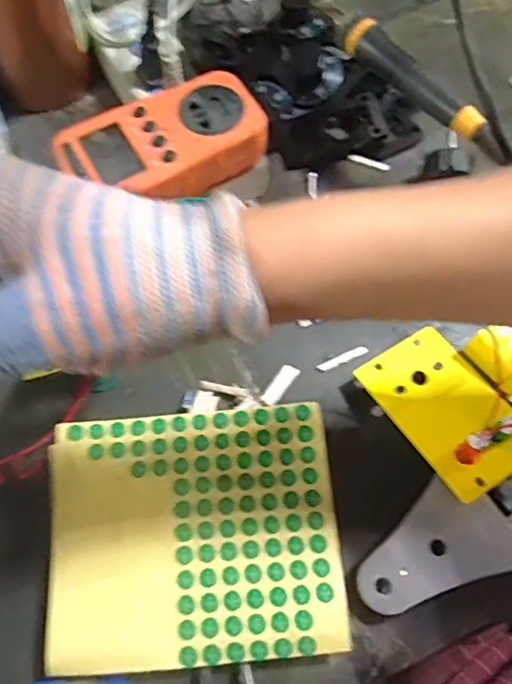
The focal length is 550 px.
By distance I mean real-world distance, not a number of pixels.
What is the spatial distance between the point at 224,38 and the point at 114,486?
334mm

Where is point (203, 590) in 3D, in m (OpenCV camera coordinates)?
(-0.028, 0.132, 0.290)

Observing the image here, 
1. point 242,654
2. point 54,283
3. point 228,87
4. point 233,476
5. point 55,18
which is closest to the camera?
point 54,283

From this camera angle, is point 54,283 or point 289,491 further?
point 289,491

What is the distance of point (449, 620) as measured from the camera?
1.006ft

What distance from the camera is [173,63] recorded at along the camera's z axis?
1.189 feet

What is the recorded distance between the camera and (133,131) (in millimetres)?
344

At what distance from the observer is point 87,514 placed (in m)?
0.300

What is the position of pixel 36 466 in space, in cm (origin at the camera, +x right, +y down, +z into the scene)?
(-12.7, 7.2, 31.3)

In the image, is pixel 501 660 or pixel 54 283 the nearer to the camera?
pixel 54 283

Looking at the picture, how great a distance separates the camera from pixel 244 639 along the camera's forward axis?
0.281 metres

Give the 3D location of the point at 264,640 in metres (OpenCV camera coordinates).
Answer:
(0.004, 0.152, 0.281)

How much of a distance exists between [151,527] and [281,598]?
0.079 m

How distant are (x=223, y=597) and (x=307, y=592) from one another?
0.144 feet

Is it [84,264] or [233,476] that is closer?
[84,264]

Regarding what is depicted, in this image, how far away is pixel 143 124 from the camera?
346 mm

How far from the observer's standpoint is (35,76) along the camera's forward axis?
417 mm

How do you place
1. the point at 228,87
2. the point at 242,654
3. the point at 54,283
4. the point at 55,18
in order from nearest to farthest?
the point at 54,283 → the point at 242,654 → the point at 228,87 → the point at 55,18

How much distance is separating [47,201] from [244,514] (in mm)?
210

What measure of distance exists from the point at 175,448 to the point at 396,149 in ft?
0.917

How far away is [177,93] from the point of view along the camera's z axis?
35.9cm

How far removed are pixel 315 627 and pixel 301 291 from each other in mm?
197

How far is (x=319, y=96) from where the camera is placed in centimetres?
44.1
